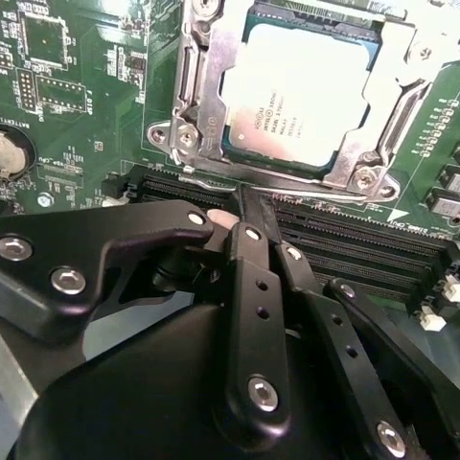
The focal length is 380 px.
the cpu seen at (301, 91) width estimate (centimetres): 4.9
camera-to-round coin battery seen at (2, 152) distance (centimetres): 16.3
